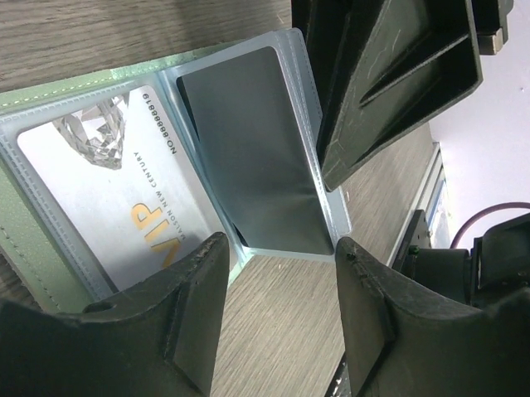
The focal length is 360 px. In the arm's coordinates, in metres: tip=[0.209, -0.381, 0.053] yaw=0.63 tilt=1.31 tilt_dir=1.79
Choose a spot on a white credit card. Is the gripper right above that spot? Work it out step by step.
White credit card: at (107, 155)
Going straight down, the gripper lands at: (214, 248)
Offset right in the image ≈ -0.061 m
Offset up in the image ≈ 0.026 m
Image right, in the arm's axes = (cos(yaw), sin(yaw)) = (cos(0.63), sin(0.63)) = (0.808, 0.589)
Image up, in the arm's axes = (-sin(yaw), cos(yaw)) = (-0.589, 0.808)
Move = offset right · image right + offset up · image up = -0.061 · (0.808, 0.589) + 0.026 · (-0.589, 0.808) = (-0.065, -0.015) m
Goal = tip + move = (0.209, -0.381) + (-0.065, -0.015) = (0.144, -0.396) m
Length of the move = √((-0.065)² + (-0.015)²) = 0.067 m
Lined up (within 0.02 m)? 0.067 ≥ 0.02, so no
